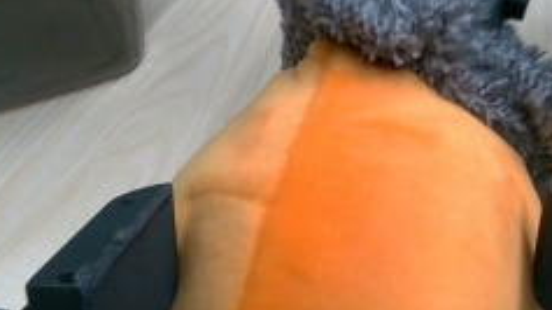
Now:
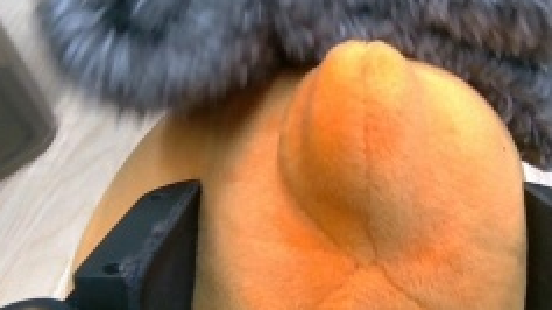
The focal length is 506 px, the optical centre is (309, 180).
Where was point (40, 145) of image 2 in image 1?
[126, 67]
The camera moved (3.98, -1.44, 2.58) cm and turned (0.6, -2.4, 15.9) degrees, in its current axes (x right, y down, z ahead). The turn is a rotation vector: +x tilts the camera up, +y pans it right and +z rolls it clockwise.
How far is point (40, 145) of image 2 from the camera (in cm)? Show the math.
Match in image 1: (126, 67)
Lens distortion: small
Corrected for the turn = (126, 67) rotated by (-0.6, 2.4, -15.9) degrees = (127, 125)
Parallax in x = 127 − 40 = 87 px
Pixels from centre = 127 − 309 = -182 px
Depth = (focal length × move right − pixels from centre × move ahead) ÷ parallax = (506 × 3.98 − (-182) × 2.58) ÷ 87 = (2013.88 − (-469.56)) ÷ 87 = 2483.44 ÷ 87 = 28.5 cm
